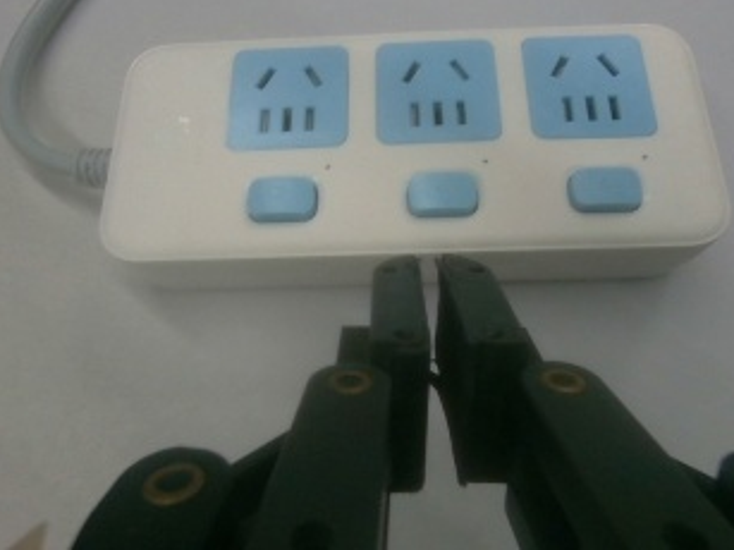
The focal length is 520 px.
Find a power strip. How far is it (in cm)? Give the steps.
Location: (508, 149)
Edge pixels: (112, 163), (714, 150)
Span in the image = √((714 − 112)² + (163 − 150)²) = 602 px
True span ≈ 16.2 cm
Depth = focal length × true span / span in the image = 520 × 16.2 / 602 = 14.0 cm
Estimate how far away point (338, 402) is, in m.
0.065
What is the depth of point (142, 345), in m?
0.157
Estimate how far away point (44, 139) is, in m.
0.181
